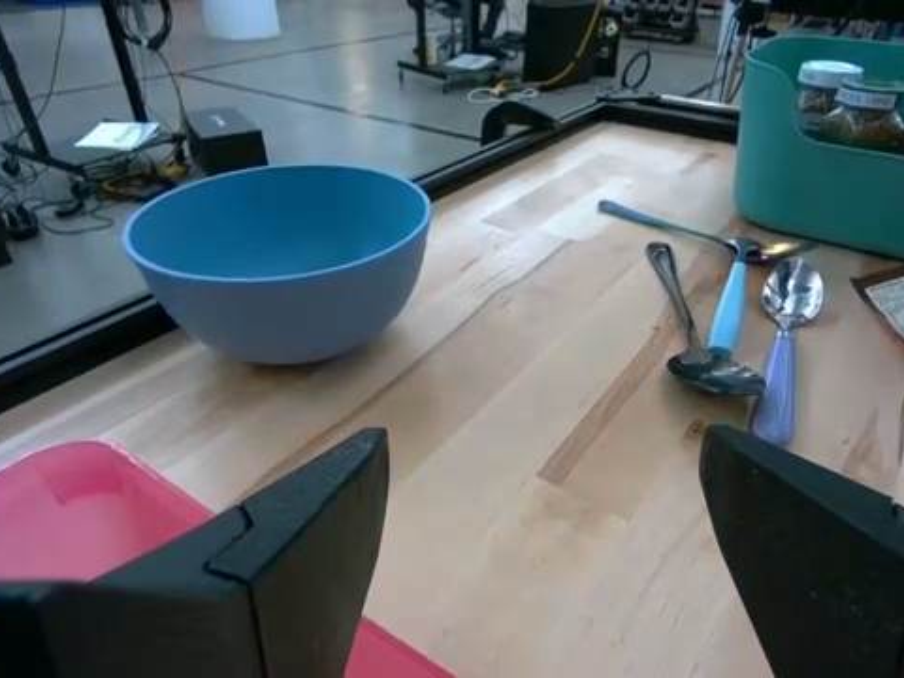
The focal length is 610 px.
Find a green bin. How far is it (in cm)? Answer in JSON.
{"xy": [895, 206], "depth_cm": 41.0}
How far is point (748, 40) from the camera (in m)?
1.13
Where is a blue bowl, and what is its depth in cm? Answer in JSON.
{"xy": [275, 251], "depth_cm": 37.4}
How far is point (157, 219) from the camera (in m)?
0.32
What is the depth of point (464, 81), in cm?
463.8
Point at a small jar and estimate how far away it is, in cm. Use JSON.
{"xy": [861, 125], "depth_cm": 42.3}
